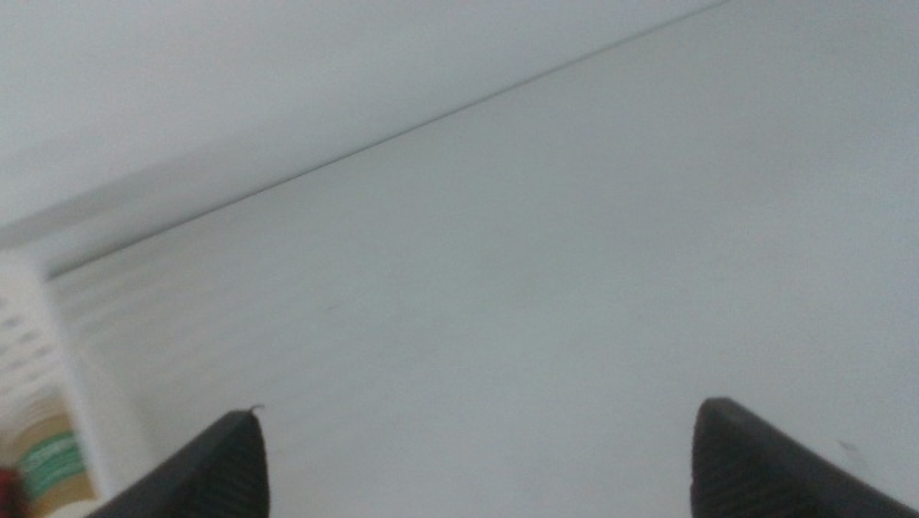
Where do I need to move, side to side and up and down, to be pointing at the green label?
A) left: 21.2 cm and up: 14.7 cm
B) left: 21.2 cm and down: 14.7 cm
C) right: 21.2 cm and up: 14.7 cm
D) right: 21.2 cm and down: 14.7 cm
B
